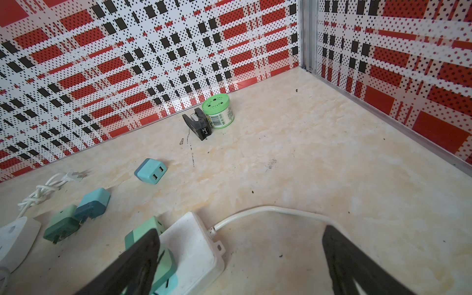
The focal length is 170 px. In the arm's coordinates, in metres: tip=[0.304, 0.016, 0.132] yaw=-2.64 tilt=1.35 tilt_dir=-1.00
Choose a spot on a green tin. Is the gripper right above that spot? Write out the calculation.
Green tin: pixel (218, 107)
Spot straight below the gripper: (270, 290)
Gap right in the picture ≈ -0.062 m
Gap up in the picture ≈ 0.290 m
Picture right, in the arm's axes = (cos(yaw), sin(yaw)) = (cos(-2.64), sin(-2.64)) = (-0.877, -0.481)
Picture up, in the arm's axes = (-sin(yaw), cos(yaw)) = (0.481, -0.877)
Move = gap right × picture right + gap up × picture up = -0.062 × (-0.877, -0.481) + 0.290 × (0.481, -0.877) = (0.194, -0.225) m
Goal = tip + move = (0.304, 0.016) + (0.194, -0.225) = (0.498, -0.209) m
Distance to move = √(0.194² + (-0.225)²) = 0.297 m
Lined up (within 0.02 m)? 0.297 ≥ 0.02, so no
